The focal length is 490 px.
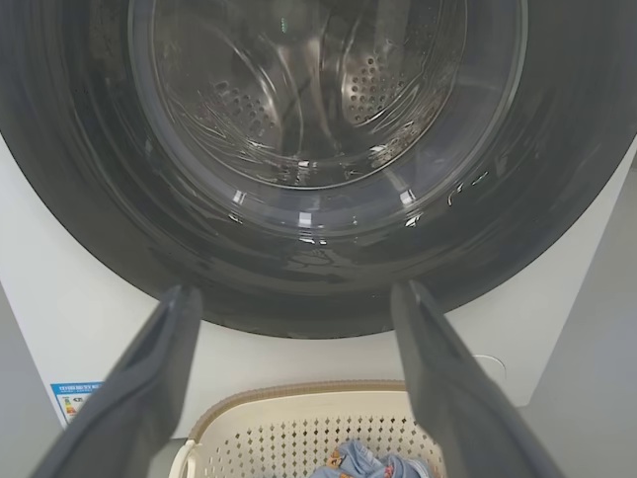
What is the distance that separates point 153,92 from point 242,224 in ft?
0.436

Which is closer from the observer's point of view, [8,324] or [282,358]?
[282,358]

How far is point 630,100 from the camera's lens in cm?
36.1

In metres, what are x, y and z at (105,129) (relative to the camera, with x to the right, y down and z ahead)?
(-0.157, -0.080, 0.356)

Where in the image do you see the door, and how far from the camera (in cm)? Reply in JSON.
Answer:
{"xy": [567, 163], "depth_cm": 39.3}

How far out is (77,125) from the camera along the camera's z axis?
34.2 cm

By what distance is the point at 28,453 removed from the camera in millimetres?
583

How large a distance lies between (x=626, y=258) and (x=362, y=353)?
27.21 inches

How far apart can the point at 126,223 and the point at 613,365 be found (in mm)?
714

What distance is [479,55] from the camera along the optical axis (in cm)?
39.4

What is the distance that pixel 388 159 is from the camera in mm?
459

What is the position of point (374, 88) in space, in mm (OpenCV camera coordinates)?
(50, -133, 429)

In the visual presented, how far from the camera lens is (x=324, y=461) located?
22.99 inches

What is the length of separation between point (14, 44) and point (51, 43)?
2.2cm

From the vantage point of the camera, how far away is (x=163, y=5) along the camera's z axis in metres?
0.339

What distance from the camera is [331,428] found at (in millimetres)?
557

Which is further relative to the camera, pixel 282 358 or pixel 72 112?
pixel 282 358

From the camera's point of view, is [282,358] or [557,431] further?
[557,431]
